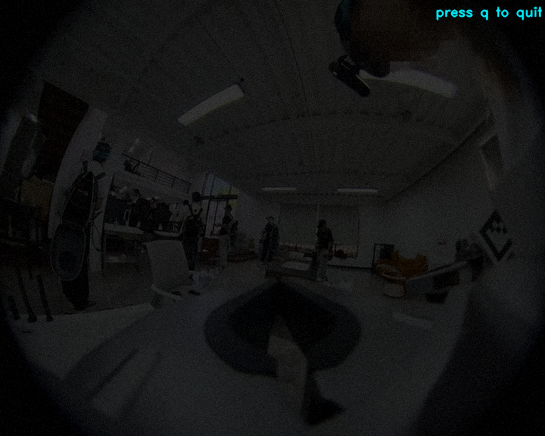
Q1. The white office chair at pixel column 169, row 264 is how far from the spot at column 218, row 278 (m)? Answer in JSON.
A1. {"value_m": 1.7}

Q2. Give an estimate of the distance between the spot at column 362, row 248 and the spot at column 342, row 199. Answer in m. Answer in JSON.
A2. {"value_m": 2.0}

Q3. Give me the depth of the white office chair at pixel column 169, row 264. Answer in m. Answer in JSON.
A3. {"value_m": 0.9}

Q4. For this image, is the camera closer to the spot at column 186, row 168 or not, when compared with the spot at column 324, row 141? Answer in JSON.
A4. {"value": false}

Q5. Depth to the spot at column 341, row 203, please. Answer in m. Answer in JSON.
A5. {"value_m": 4.6}

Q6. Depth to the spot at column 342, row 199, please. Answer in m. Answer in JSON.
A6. {"value_m": 4.6}

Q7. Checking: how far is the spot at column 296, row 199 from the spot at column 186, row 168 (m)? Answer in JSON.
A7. {"value_m": 5.0}

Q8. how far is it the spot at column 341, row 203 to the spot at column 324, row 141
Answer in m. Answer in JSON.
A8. {"value_m": 3.0}

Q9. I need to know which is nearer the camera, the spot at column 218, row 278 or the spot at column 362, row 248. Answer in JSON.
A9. {"value": "spot at column 218, row 278"}

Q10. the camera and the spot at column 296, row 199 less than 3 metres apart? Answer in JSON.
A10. {"value": false}

